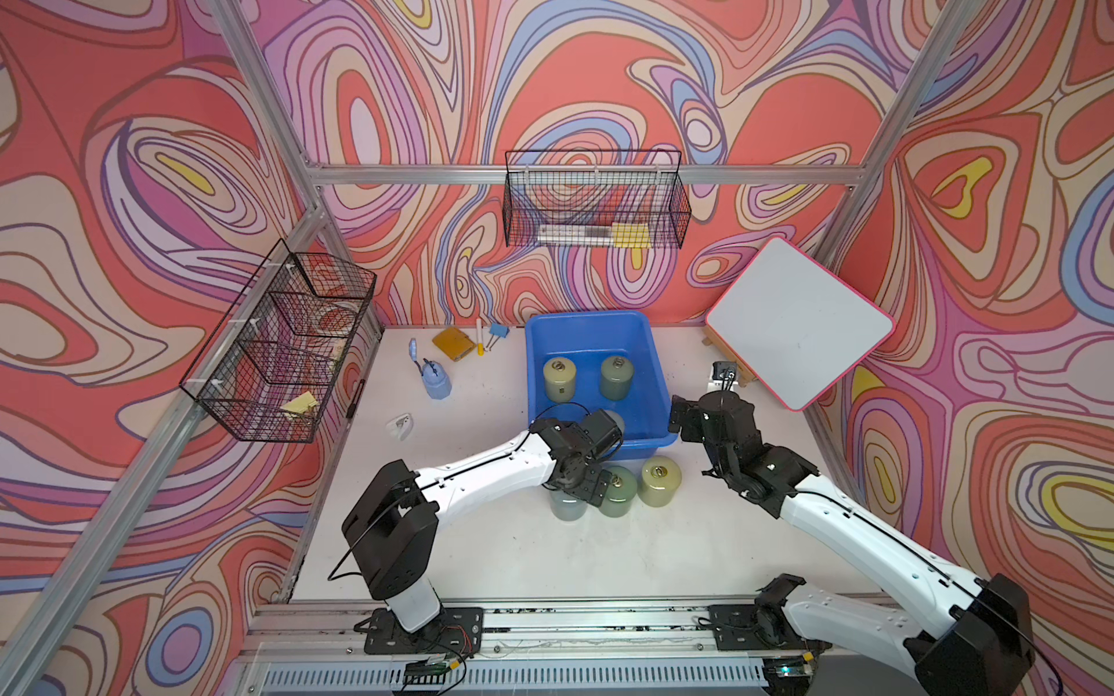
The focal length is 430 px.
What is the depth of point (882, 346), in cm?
87.2
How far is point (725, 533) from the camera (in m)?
0.86
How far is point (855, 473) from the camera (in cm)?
97.4
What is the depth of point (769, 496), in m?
0.54
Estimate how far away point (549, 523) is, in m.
0.88
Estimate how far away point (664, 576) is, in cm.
82.0
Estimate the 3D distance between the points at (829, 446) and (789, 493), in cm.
63.5
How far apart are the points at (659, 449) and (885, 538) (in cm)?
50.5
